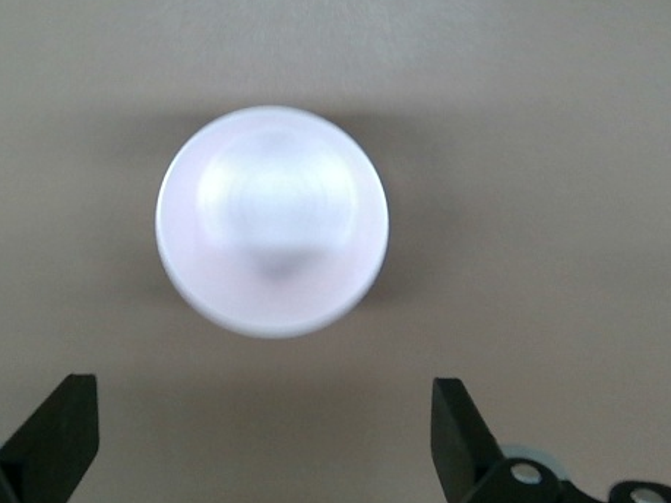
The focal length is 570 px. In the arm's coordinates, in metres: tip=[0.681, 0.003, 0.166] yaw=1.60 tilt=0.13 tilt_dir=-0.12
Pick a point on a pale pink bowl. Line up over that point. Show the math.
Pale pink bowl: pixel (271, 220)
Where the gripper would land: (290, 217)
Gap right in the image: about -0.011 m
Gap up in the image: about -0.001 m
Image right, in the arm's axes = (cos(yaw), sin(yaw)) = (cos(1.60), sin(1.60)) = (-0.029, 1.000)
Image up, in the arm's axes = (-sin(yaw), cos(yaw)) = (-1.000, -0.029)
Move = gap right * image right + gap up * image up = -0.011 * (-0.029, 1.000) + (-0.001) * (-1.000, -0.029) = (0.001, -0.011) m
Goal = tip + move = (0.681, 0.003) + (0.001, -0.011) = (0.682, -0.008) m
Length of the move = sqrt(0.001^2 + (-0.011)^2) = 0.011 m
Lined up to begin with (within 0.02 m)? 0.011 < 0.02, so yes
